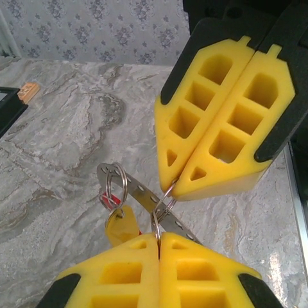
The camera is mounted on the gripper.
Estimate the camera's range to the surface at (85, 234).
Approx. 32.8 centimeters
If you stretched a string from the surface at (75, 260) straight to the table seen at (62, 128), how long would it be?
Approx. 25.4 centimeters
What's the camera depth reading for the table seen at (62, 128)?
Approx. 47.1 centimeters
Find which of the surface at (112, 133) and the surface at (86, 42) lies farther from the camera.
The surface at (86, 42)
